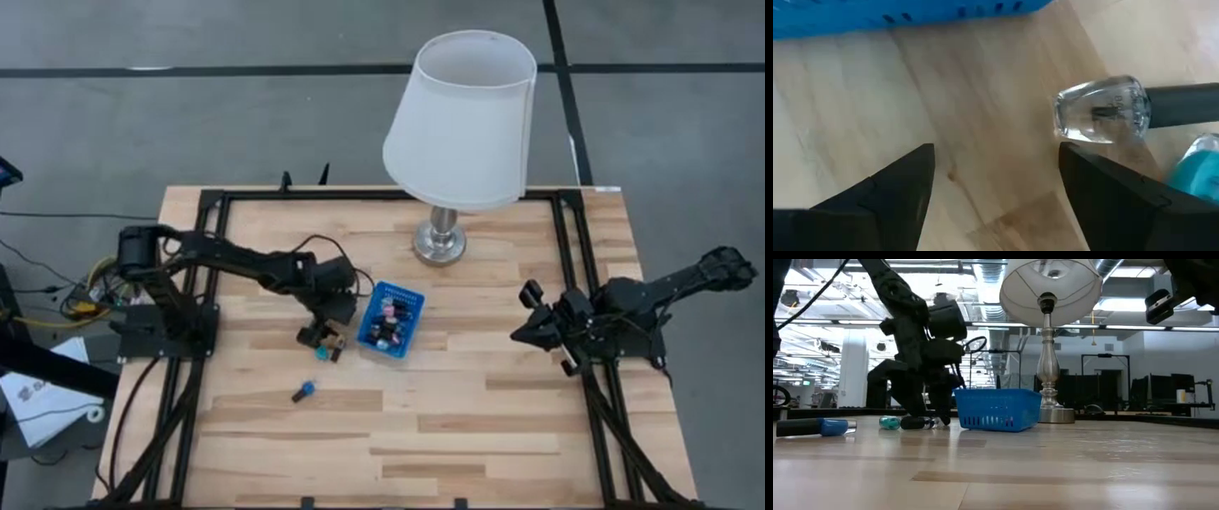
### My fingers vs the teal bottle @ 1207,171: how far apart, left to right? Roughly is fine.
About 7 centimetres to the right, I think.

